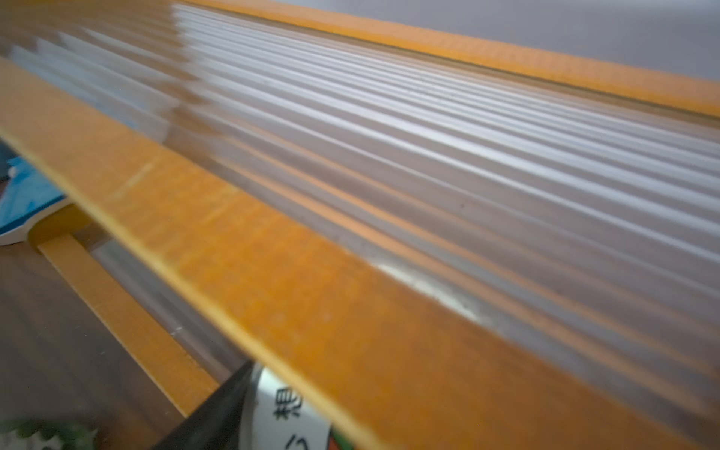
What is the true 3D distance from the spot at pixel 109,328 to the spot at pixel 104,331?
The spot at pixel 109,328 and the spot at pixel 104,331 sit about 0.8 in from each other.
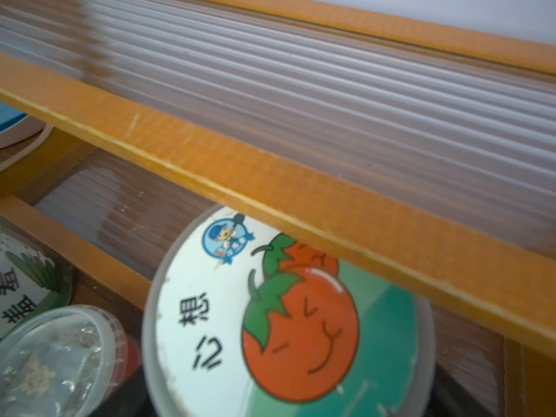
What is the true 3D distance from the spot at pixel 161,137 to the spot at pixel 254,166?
The spot at pixel 161,137 and the spot at pixel 254,166 sit about 1.4 in from each other.
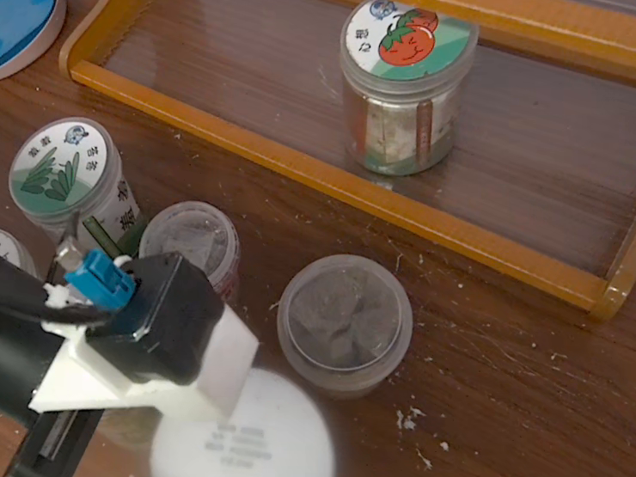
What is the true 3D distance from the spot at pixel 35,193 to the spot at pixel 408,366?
The spot at pixel 35,193 and the spot at pixel 408,366 sit about 11.0 in from each other.
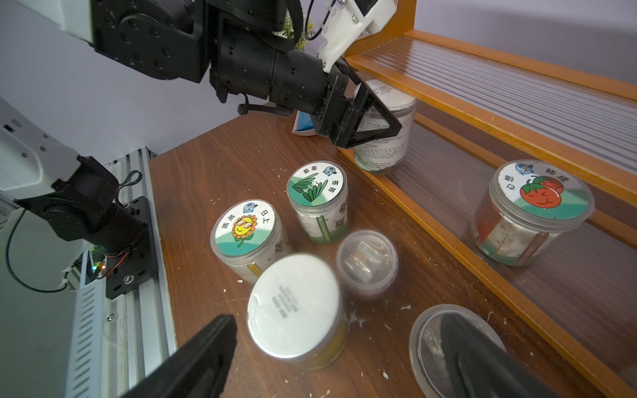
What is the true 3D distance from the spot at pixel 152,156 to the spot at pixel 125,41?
The spot at pixel 152,156 and the spot at pixel 125,41 sit about 20.4 in from each other.
